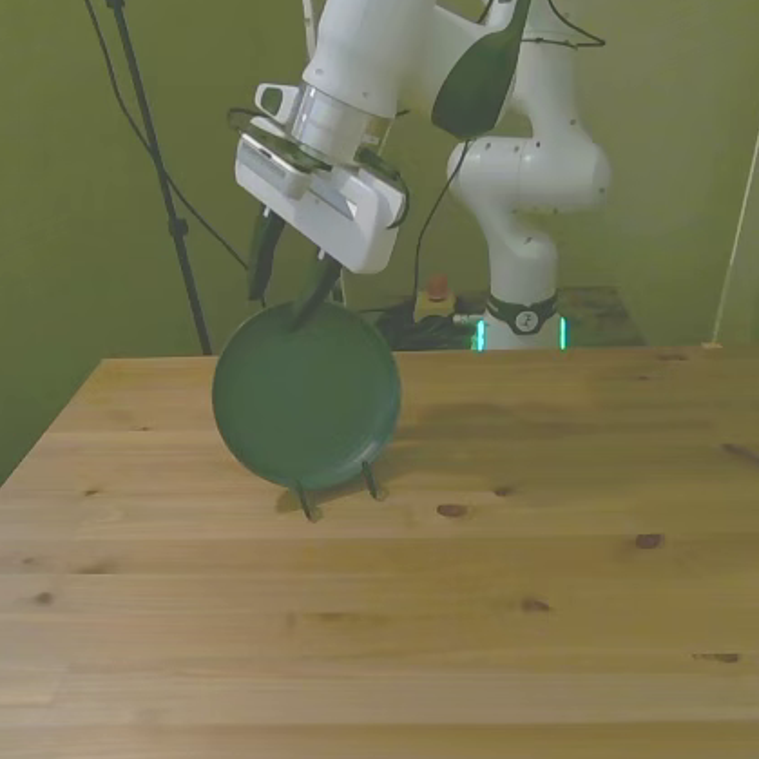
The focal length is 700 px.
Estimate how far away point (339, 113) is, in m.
0.590
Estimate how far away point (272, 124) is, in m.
0.649
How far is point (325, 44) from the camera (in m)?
0.578
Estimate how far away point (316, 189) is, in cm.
64.3
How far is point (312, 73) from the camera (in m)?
0.591
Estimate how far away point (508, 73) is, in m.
0.646
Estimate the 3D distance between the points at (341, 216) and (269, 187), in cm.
10.1
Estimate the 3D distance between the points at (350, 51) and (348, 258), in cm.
16.5
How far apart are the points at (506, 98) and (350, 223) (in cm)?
19.6
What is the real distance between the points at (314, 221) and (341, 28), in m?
0.161
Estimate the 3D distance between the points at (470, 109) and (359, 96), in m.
0.117
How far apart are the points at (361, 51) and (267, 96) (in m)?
0.119
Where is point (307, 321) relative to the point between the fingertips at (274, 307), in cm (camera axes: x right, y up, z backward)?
3.7, -1.7, 2.2
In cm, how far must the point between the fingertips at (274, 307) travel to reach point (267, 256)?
5.2
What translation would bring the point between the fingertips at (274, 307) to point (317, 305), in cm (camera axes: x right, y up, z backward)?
4.9, -0.3, 3.1
